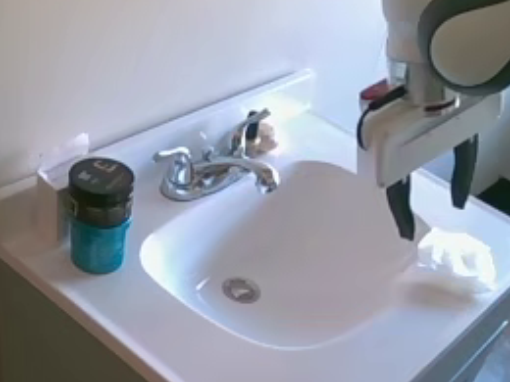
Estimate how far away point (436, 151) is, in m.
0.85
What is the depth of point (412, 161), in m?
0.84
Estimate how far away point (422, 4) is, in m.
0.74
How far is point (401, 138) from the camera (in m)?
0.82
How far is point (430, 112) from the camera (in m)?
0.81
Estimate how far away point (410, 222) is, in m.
0.90
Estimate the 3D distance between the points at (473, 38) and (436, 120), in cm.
20.2
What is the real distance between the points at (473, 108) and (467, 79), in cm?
20.9
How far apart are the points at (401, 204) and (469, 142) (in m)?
0.11
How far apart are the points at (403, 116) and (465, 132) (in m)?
0.11
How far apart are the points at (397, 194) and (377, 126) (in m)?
0.10
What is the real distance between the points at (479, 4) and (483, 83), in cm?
6.5
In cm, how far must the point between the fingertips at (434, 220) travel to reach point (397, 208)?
7.1
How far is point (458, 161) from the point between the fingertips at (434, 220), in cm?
7.4
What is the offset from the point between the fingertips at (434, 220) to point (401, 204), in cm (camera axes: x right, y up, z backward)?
-5.6, 1.2, 5.5
